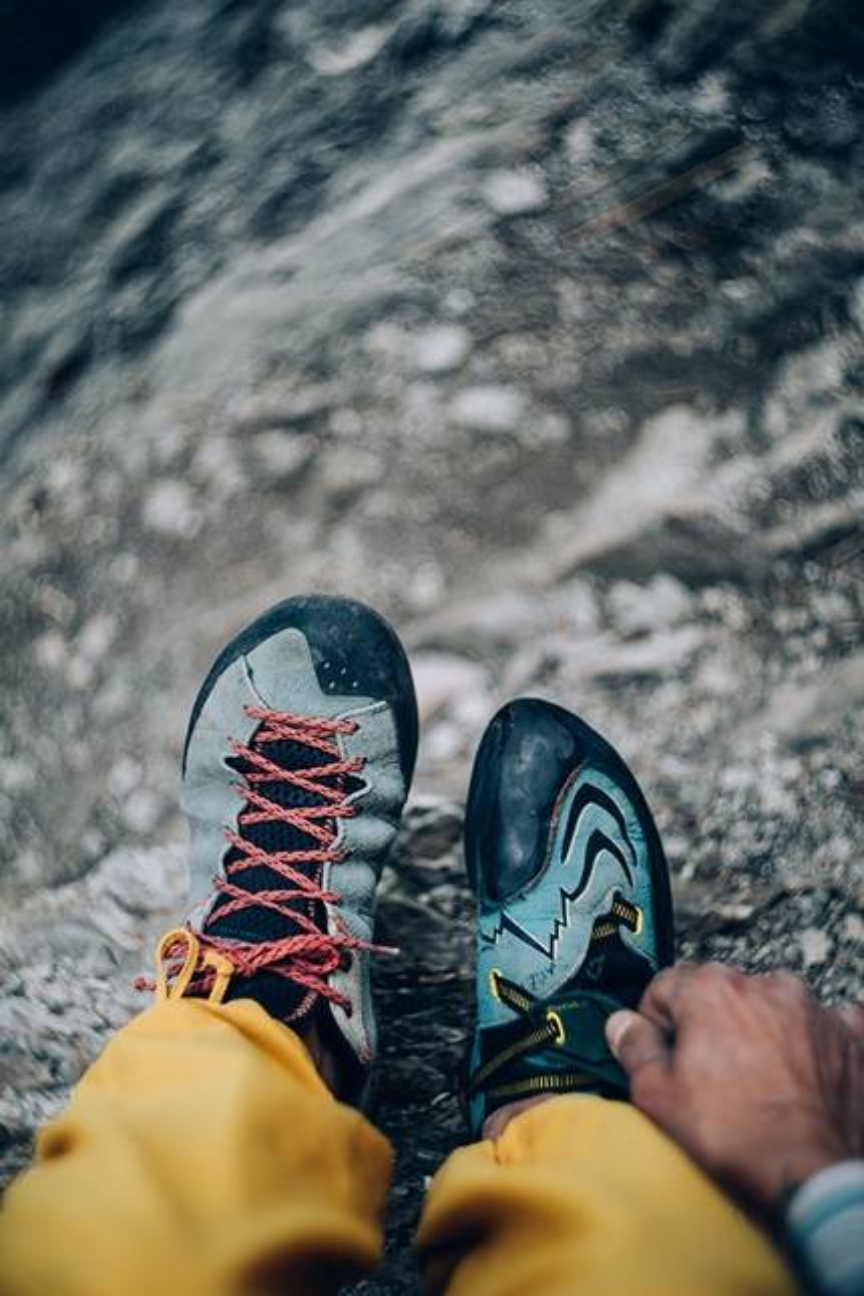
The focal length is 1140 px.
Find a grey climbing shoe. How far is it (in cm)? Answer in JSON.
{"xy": [294, 820], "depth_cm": 50.4}
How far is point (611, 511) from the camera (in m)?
0.552
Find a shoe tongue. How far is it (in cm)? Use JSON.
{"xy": [270, 879], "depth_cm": 48.9}
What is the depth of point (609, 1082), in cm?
42.2
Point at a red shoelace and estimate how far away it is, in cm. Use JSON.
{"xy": [290, 865], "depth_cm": 49.5}
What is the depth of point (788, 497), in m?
0.543
